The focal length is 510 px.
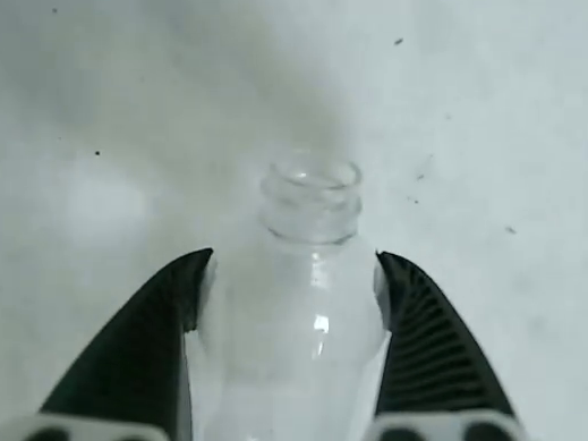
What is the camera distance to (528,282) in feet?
0.512

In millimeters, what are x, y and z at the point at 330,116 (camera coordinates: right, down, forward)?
(10, -28, 135)

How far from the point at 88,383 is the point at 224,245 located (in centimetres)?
6.9

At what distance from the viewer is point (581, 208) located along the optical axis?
0.145 m

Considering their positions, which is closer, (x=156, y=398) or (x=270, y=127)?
(x=156, y=398)

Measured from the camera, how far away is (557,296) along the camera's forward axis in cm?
15.8

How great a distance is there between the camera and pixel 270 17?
125mm

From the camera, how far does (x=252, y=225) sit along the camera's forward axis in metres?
0.148

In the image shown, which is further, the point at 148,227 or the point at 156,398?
the point at 148,227

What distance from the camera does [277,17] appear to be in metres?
0.125

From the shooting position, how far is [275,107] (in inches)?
5.27

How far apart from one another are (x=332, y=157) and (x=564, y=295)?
86mm

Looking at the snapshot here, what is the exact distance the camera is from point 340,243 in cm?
14.8

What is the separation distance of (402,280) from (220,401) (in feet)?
0.281

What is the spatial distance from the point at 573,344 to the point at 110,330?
0.144m

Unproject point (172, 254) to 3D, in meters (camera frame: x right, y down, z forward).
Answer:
(-0.036, 0.010, 0.153)

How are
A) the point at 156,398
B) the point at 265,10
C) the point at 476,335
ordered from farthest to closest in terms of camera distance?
the point at 476,335 → the point at 265,10 → the point at 156,398

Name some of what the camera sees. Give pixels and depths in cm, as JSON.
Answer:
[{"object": "white desk", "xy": [496, 78], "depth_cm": 13.1}]
